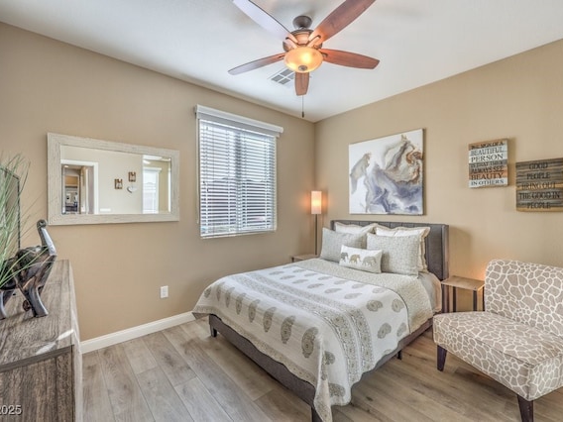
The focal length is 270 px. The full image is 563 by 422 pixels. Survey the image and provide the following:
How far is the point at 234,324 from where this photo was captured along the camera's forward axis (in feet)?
7.35

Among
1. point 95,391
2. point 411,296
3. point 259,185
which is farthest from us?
point 259,185

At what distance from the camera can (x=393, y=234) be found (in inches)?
121

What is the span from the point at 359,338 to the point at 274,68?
2.57m

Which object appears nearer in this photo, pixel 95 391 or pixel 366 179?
pixel 95 391

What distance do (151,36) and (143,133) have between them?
0.91m

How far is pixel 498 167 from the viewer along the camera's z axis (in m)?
2.62

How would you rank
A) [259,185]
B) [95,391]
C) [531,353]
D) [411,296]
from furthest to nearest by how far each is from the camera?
1. [259,185]
2. [411,296]
3. [95,391]
4. [531,353]

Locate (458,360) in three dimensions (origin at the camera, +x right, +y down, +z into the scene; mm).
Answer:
(1524, 1285, 2283)

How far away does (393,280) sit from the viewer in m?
2.49

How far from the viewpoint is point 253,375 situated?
2100mm

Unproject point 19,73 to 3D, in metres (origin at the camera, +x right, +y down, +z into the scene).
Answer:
(-2.11, -1.11, 2.15)

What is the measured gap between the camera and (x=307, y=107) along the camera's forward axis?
12.6 feet

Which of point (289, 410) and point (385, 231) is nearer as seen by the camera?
point (289, 410)

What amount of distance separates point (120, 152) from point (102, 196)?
0.46 meters

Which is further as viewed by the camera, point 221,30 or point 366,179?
point 366,179

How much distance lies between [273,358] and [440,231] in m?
2.25

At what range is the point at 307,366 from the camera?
5.30ft

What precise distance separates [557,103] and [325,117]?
2.66 m

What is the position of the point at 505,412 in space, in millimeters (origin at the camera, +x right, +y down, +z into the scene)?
(1434, 1294, 1699)

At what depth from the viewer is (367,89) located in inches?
127

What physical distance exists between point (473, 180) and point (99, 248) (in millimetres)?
3790

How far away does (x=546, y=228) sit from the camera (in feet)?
7.83
